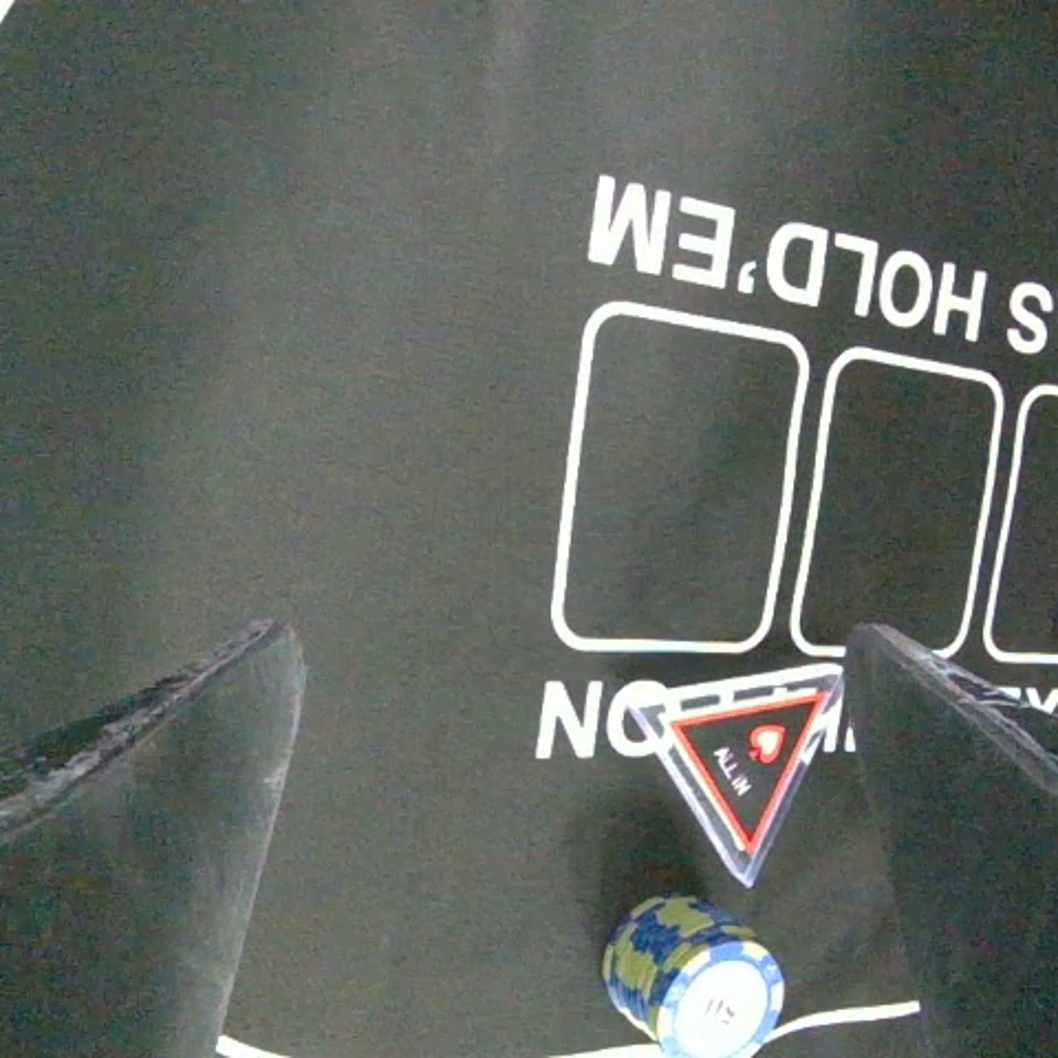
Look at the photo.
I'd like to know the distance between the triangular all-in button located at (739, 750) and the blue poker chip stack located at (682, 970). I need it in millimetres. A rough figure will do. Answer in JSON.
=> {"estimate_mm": 62}
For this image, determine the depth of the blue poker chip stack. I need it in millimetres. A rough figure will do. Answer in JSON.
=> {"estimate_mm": 254}
